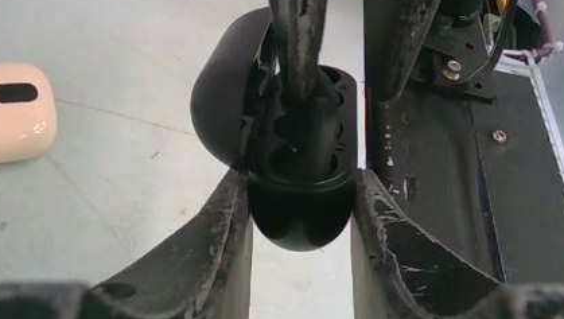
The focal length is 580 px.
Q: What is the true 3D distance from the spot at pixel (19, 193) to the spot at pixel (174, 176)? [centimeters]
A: 6.9 cm
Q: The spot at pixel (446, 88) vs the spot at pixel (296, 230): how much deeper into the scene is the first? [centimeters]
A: 24.9 cm
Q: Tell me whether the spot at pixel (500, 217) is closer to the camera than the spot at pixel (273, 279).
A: No
